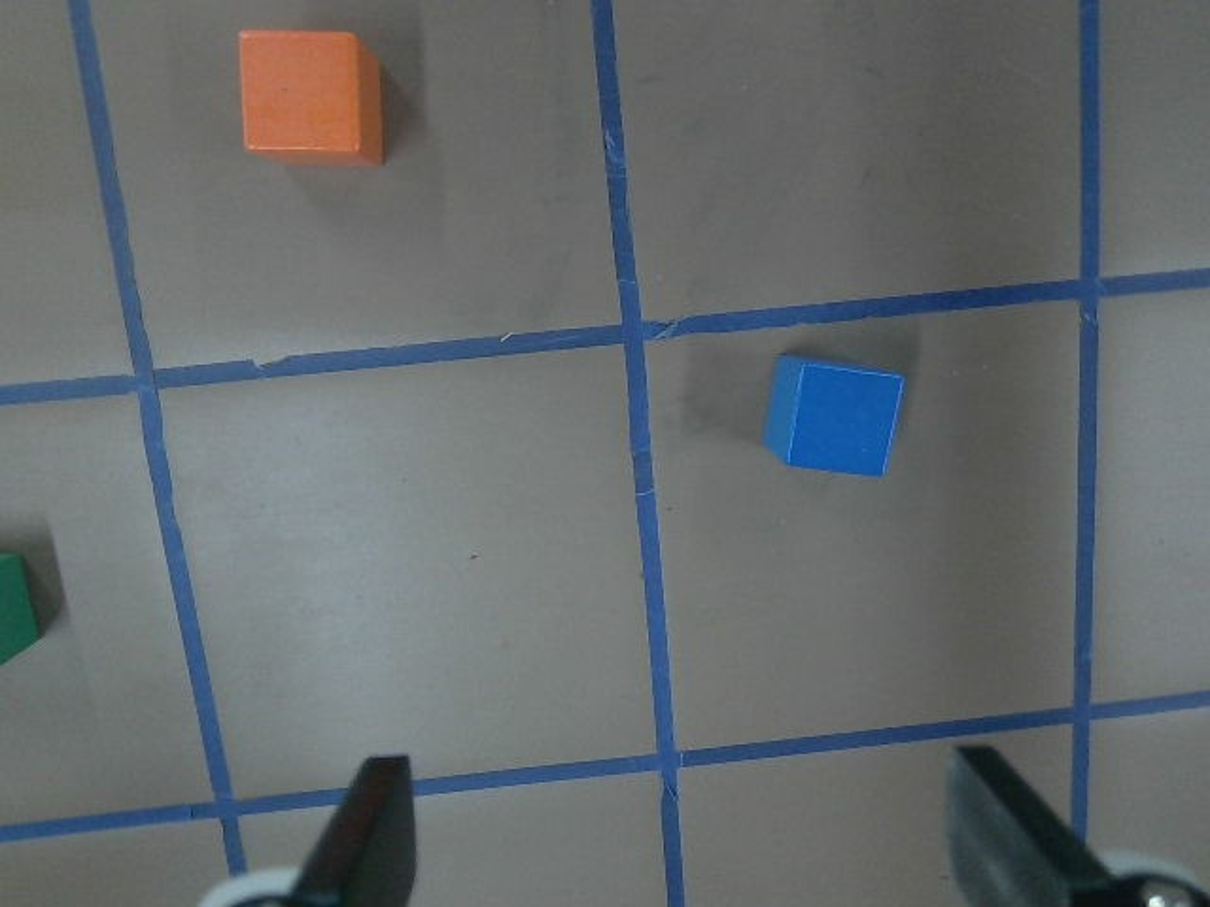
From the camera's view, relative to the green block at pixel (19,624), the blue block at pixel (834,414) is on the right.
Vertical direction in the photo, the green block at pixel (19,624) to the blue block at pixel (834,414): up.
